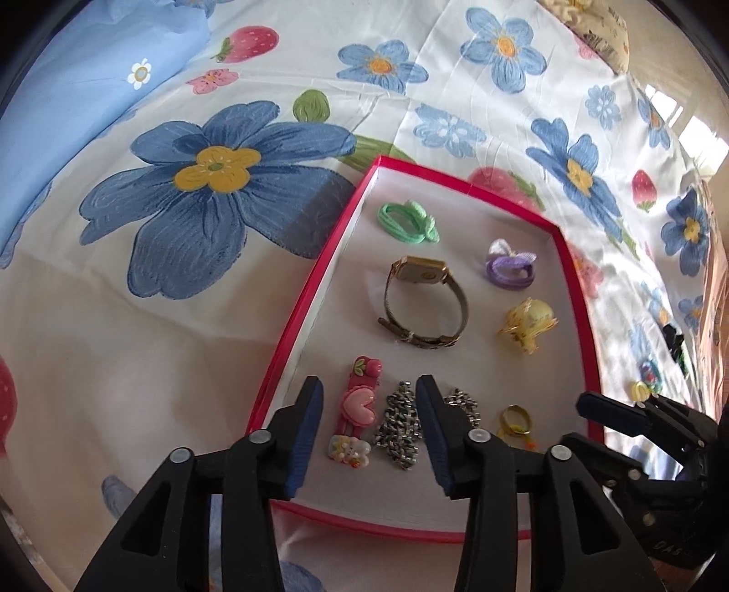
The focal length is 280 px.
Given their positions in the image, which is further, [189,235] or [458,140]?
[458,140]

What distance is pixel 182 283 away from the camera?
5.97 inches

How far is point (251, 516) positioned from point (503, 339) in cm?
19.1

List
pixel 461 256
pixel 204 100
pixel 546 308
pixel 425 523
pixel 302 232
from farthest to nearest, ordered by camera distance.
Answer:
pixel 204 100, pixel 461 256, pixel 302 232, pixel 546 308, pixel 425 523

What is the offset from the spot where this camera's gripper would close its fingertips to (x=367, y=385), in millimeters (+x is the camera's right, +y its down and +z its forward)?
(-1, 5, 16)

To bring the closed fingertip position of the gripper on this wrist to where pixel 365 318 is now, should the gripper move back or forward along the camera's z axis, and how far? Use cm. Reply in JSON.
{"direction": "forward", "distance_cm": 4.7}

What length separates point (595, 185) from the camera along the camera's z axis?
40.2 cm

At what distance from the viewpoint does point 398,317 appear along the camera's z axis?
7.18 inches

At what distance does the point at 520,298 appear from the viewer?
0.707 feet

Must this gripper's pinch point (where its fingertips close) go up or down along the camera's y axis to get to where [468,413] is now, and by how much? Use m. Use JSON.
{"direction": "down", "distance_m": 0.027}

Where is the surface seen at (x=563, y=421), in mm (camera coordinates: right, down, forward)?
(143, 81, 159)

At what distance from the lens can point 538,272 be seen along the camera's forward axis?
0.781ft

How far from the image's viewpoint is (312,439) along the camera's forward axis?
0.300 ft

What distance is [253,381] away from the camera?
0.138 meters

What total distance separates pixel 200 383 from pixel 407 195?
234mm

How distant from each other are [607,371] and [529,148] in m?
0.401

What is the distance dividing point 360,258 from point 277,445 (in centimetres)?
15.1

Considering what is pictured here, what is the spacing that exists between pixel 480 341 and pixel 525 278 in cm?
8.3

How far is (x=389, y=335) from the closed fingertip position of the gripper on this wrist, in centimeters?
4.9

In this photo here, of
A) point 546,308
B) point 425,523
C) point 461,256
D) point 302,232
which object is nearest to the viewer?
point 425,523

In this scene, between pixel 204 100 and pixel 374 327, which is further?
pixel 204 100

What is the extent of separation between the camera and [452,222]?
24.7 cm

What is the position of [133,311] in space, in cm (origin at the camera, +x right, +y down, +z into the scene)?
(-15.0, 0.0, 13.3)

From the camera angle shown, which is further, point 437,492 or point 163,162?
point 163,162

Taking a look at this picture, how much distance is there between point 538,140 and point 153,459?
2.155ft

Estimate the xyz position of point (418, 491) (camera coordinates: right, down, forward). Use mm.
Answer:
(26, 97, 128)

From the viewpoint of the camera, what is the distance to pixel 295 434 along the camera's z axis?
0.261ft
